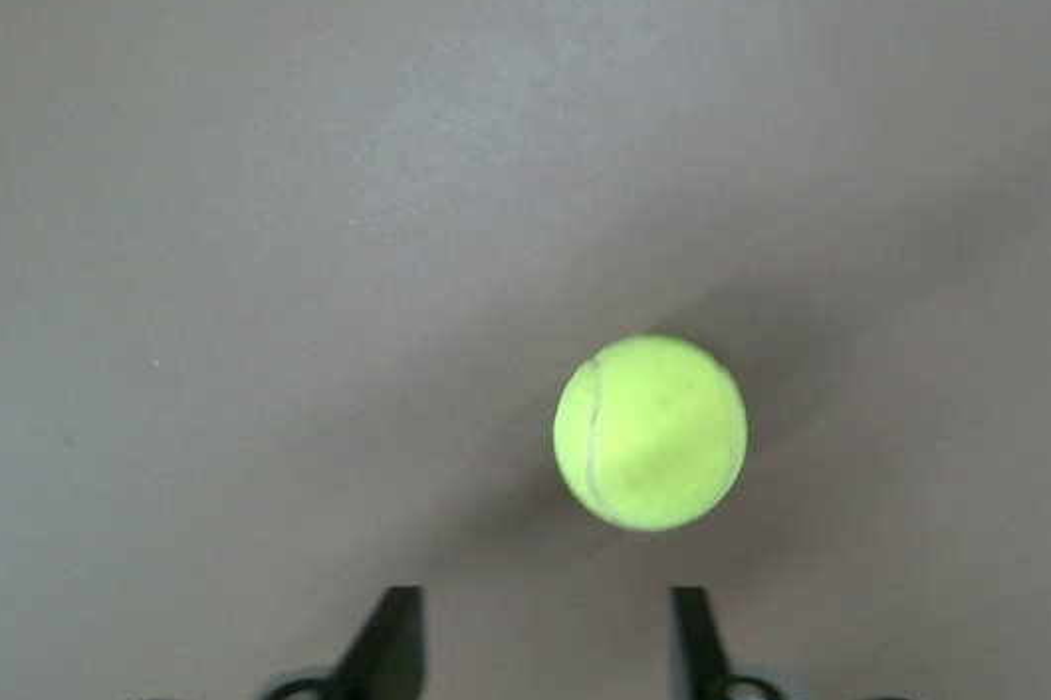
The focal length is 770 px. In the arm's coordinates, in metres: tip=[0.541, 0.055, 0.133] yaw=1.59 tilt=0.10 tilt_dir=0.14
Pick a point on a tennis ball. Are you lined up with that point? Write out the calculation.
Tennis ball: pixel (651, 415)
Where the gripper would land: (558, 472)
Error right in the picture ≈ 0.029 m
Error up in the picture ≈ 0.020 m
Picture right, in the arm's axes = (cos(yaw), sin(yaw)) = (cos(1.59), sin(1.59)) = (-0.019, 1.000)
Picture up, in the arm's axes = (-sin(yaw), cos(yaw)) = (-1.000, -0.019)
Move = error right × picture right + error up × picture up = 0.029 × (-0.019, 1.000) + 0.020 × (-1.000, -0.019) = (-0.021, 0.029) m
Goal = tip + move = (0.541, 0.055) + (-0.021, 0.029) = (0.520, 0.084) m
Length of the move = √((-0.021)² + 0.029²) = 0.036 m
Lined up (within 0.02 m)? 0.036 ≥ 0.02, so no
